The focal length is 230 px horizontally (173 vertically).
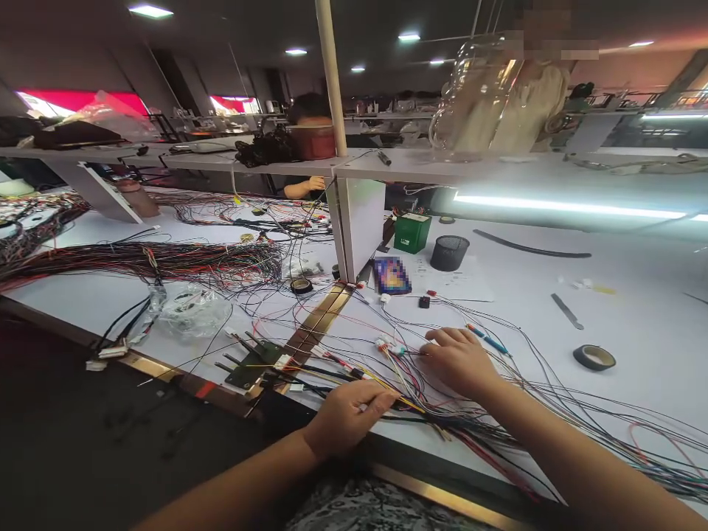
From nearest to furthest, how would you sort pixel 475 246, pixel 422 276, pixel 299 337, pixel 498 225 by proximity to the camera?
pixel 299 337, pixel 422 276, pixel 475 246, pixel 498 225

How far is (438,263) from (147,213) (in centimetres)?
124.9

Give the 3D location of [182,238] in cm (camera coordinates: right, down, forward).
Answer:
(-62.6, -13.4, 87.4)

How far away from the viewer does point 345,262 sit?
0.549 m

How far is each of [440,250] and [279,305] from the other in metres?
0.441

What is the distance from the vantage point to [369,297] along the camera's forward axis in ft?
1.804

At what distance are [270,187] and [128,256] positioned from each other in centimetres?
240.1

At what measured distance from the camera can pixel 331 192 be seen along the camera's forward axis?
1.323ft

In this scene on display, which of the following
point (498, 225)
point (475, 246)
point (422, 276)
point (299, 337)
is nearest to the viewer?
point (299, 337)

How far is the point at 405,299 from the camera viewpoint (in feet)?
1.774

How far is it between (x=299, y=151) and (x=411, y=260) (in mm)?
447

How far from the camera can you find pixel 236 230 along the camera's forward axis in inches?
34.65

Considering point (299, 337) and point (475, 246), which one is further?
point (475, 246)

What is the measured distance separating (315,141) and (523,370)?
2.094 ft

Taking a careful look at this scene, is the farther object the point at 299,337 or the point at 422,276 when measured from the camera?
the point at 422,276

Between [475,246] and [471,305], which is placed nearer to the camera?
[471,305]

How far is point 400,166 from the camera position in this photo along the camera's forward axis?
0.376 m

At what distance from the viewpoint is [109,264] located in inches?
28.75

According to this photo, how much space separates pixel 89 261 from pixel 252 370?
74.4 centimetres

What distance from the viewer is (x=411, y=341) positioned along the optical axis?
451 millimetres

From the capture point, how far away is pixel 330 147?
42.5 centimetres

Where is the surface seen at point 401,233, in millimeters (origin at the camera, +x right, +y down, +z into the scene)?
(141, -128, 688)

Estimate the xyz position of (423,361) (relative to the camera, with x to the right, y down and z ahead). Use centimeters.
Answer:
(12.1, 22.0, 40.1)
